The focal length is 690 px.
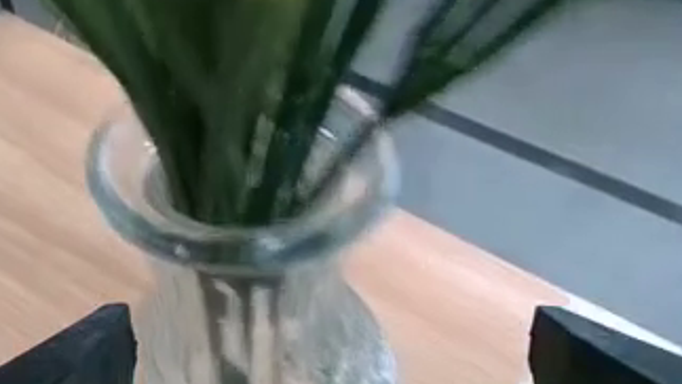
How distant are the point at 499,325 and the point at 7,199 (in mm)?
206

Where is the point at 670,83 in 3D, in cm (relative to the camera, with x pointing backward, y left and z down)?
(-223.8, -102.0, -33.7)

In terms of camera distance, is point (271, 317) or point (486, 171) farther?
point (486, 171)

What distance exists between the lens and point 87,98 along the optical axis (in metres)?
0.337

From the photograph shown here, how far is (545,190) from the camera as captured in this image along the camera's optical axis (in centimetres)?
183.8

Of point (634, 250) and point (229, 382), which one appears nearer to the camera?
point (229, 382)

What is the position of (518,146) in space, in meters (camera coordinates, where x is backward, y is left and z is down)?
(-1.970, -0.489, -0.125)

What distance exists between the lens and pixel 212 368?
12.6 cm

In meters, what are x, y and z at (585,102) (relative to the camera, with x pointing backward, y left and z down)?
(-2.145, -0.731, -0.269)

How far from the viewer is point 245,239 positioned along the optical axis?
0.321ft

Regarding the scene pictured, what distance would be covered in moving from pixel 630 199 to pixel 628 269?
253 millimetres

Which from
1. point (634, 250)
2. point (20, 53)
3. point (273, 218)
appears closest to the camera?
point (273, 218)

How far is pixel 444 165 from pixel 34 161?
164.8 cm

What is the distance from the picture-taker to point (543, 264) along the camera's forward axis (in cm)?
164.7

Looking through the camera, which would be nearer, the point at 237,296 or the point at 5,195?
the point at 237,296

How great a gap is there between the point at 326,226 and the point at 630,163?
1.993 meters

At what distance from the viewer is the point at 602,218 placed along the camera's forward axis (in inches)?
69.84

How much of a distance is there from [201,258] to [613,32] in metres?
2.584

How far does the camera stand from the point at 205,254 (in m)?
0.098

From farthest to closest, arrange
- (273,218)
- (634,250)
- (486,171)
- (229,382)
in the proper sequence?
(486,171)
(634,250)
(229,382)
(273,218)

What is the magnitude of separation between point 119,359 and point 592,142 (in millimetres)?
2046

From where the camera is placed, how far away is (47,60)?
1.180ft

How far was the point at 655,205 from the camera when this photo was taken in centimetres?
181.5
